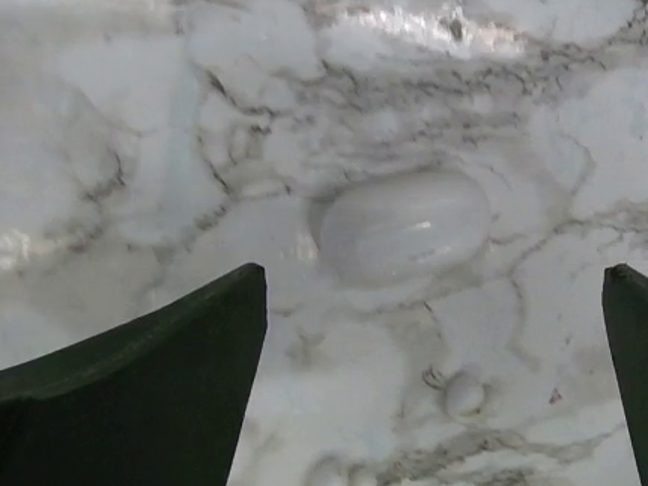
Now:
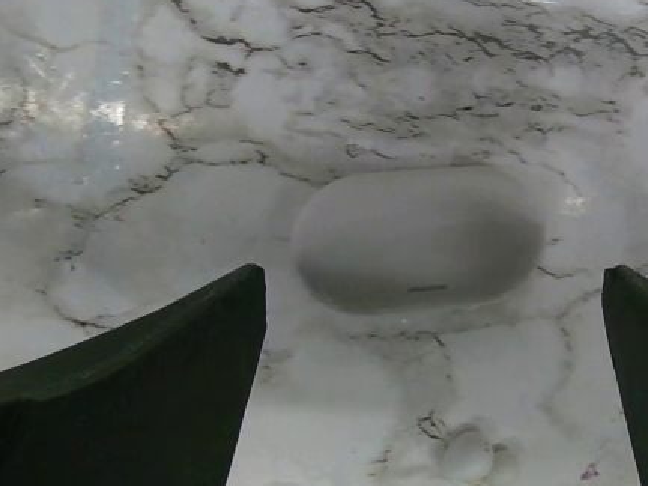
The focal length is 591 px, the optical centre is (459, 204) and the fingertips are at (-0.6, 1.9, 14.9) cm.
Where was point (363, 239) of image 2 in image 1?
[365, 236]
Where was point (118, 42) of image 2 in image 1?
[183, 124]
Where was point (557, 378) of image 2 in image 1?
[516, 322]
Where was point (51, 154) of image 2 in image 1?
[139, 210]
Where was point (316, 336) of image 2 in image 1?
[340, 318]
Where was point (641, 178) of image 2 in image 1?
[544, 163]
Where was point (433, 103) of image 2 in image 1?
[399, 132]
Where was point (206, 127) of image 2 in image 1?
[247, 173]
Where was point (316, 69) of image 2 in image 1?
[318, 122]
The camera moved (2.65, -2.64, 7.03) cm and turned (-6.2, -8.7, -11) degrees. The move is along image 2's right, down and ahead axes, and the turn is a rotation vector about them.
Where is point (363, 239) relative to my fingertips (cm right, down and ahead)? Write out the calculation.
In image 1: (365, 236)
Lens distortion: small
Corrected for the turn = (365, 236) rotated by (6.2, 8.7, 11) degrees = (457, 162)
Disparity in x = 457 - 363 = 94 px
Pixels from centre = 457 - 459 = -2 px
Depth = (focal length * move right - pixels from centre * move ahead) / disparity = (591 * 2.65 - (-2) * 7.03) / 94 = (1566.15 - (-14.06)) / 94 = 1580.21 / 94 = 16.8 cm
Right of the camera = (x - centre x) * depth / focal length = (363 - 459) * 16.8 / 591 = -2.7 cm
Down from the camera = (y - centre y) * depth / focal length = (239 - 204) * 16.8 / 591 = 1.0 cm
Offset = (right, down, depth) - fingertips = (-2.7, 1.0, 16.8) - (-0.6, 1.9, 14.9) = (-2.1, -0.9, 1.9) cm
Between the fingers? no
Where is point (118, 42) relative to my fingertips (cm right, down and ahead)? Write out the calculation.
In image 1: (183, 124)
Lens distortion: small
Corrected for the turn = (183, 124) rotated by (6.2, 8.7, 11) degrees = (305, 22)
Disparity in x = 305 - 118 = 187 px
Pixels from centre = 305 - 459 = -154 px
Depth = (focal length * move right - pixels from centre * move ahead) / disparity = (591 * 2.65 - (-154) * 7.03) / 187 = (1566.15 - (-1082.62)) / 187 = 2648.77 / 187 = 14.2 cm
Right of the camera = (x - centre x) * depth / focal length = (118 - 459) * 14.2 / 591 = -8.2 cm
Down from the camera = (y - centre y) * depth / focal length = (42 - 204) * 14.2 / 591 = -3.9 cm
Offset = (right, down, depth) - fingertips = (-8.2, -3.9, 14.2) - (-0.6, 1.9, 14.9) = (-7.6, -5.8, -0.7) cm
Between the fingers? no
